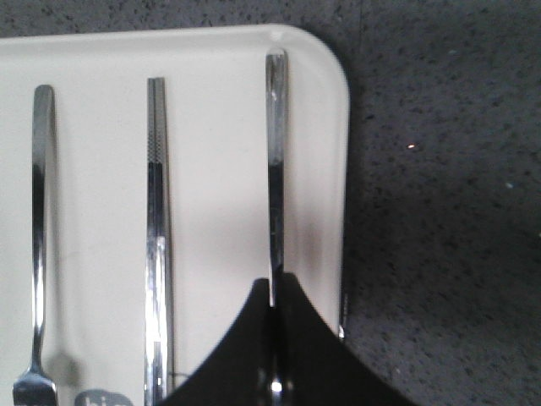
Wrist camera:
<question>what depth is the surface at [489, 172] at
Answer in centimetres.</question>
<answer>I'd estimate 17.5 cm.</answer>
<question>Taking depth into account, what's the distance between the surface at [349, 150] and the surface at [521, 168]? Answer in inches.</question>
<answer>About 2.8 in apart.</answer>
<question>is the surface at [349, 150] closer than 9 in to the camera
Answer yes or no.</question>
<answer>yes</answer>
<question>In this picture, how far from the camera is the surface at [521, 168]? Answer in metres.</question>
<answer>The surface at [521, 168] sits about 0.173 m away.</answer>
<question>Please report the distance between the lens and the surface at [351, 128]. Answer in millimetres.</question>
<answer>Roughly 186 mm from the viewpoint.</answer>
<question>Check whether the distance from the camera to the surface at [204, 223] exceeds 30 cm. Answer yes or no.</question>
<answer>no</answer>
